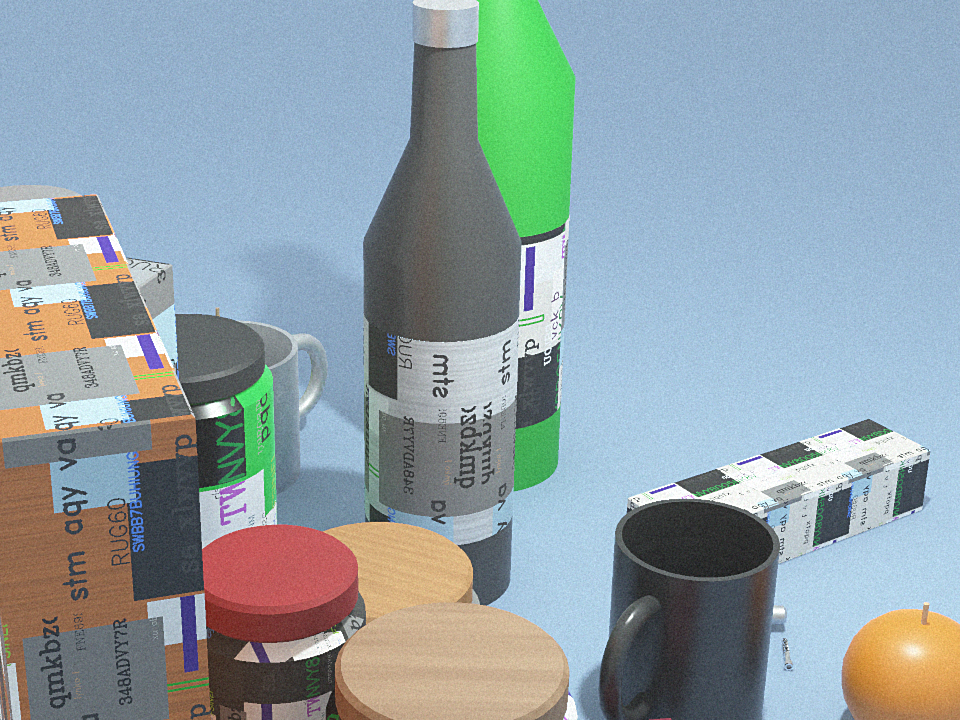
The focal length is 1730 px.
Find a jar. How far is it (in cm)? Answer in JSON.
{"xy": [277, 620], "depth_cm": 59.6}
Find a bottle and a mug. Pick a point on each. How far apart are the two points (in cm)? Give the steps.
Bottle: at (443, 316), depth: about 80.5 cm
Mug: at (689, 618), depth: about 74.5 cm
Difference in the image plane: about 16.9 cm
Depth difference = 80.5 - 74.5 = 6.0 cm
Distance = sqrt(difference in the image plane^2 + depth difference^2) = sqrt(16.9^2 + 6.0^2) = 17.9 cm
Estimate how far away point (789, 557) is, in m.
0.93
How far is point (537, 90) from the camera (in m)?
0.90
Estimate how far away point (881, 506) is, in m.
0.96
